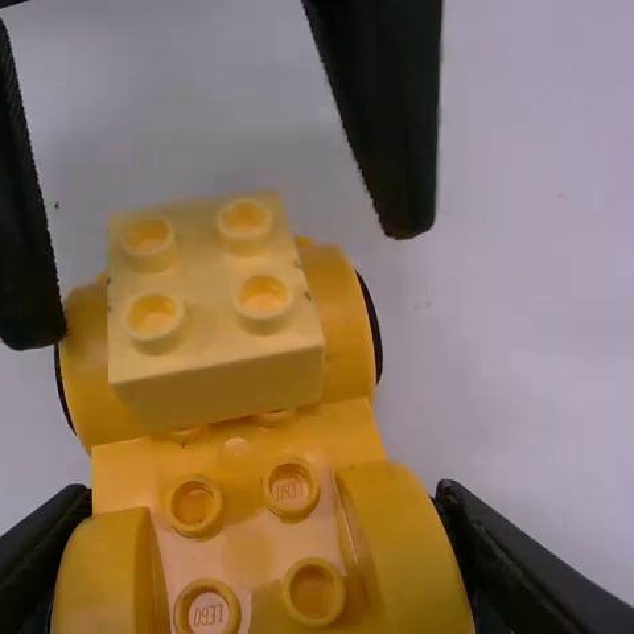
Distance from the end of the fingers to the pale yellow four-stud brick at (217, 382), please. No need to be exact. 3 centimetres
